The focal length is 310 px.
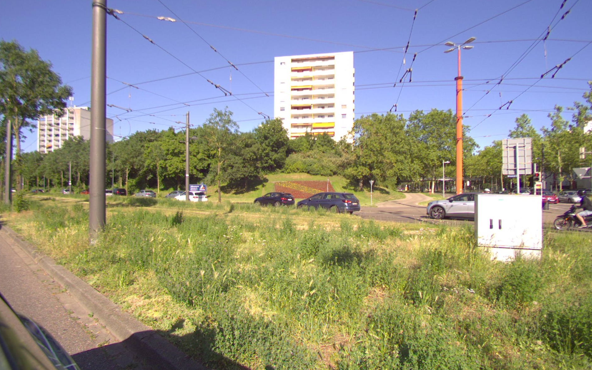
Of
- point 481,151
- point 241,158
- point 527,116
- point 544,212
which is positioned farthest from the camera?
point 481,151

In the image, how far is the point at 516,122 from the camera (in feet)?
179

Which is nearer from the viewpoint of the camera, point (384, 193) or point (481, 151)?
point (384, 193)

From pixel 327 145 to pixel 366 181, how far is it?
1360cm

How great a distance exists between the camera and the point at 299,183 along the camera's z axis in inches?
1961

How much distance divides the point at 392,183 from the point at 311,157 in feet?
63.7

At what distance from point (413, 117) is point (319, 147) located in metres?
26.4

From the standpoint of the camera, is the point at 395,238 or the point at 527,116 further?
the point at 527,116

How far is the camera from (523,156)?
29.3 meters

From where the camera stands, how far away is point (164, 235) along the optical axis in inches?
295

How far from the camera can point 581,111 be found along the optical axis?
36.5 metres

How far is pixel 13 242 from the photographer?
8.64 meters

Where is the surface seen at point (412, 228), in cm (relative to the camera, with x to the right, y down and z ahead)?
(443, 163, 1197)

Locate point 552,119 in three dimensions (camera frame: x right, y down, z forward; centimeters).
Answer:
(3688, -915, 4534)

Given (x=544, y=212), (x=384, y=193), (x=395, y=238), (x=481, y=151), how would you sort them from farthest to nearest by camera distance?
(x=481, y=151) → (x=384, y=193) → (x=395, y=238) → (x=544, y=212)

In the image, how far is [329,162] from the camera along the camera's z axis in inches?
2169

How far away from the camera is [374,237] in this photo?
8.81 metres

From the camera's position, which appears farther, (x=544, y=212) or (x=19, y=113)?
(x=19, y=113)

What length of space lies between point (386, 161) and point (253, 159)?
748 inches

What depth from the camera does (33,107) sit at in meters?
14.8

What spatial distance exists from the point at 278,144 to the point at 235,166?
38.9ft

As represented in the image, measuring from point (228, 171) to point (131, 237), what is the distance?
1689 inches

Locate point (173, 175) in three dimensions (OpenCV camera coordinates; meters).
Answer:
(-21.19, -1.68, 53.59)
